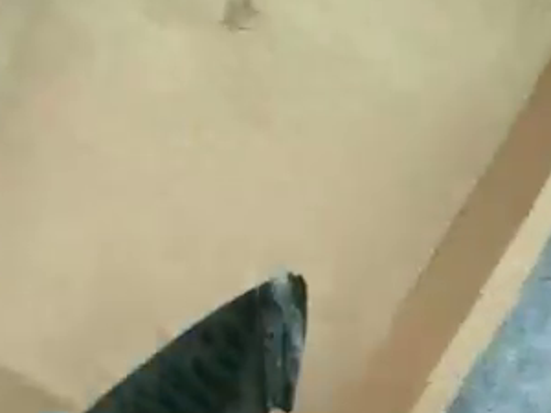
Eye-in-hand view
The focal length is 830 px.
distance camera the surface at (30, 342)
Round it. Approx. 21 centimetres.
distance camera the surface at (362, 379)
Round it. Approx. 19 centimetres.
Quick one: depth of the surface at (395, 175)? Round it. Approx. 19 centimetres.
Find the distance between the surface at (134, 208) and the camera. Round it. Approx. 20 centimetres.
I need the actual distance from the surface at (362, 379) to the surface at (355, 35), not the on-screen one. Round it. Approx. 8 centimetres.
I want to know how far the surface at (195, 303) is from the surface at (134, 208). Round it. Approx. 3 centimetres.
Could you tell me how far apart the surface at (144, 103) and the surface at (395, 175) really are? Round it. Approx. 6 centimetres.
